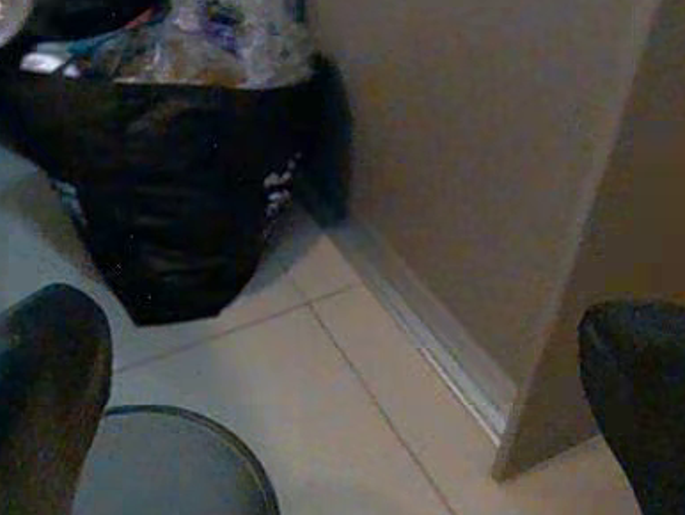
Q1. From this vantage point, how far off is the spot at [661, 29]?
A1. approx. 0.500 m

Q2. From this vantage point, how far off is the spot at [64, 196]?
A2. approx. 1.020 m

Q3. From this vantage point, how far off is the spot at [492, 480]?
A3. approx. 0.888 m

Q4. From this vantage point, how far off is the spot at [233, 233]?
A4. approx. 1.032 m

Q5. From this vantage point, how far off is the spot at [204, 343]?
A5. approx. 1.020 m

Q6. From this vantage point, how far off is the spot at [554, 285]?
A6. approx. 0.676 m

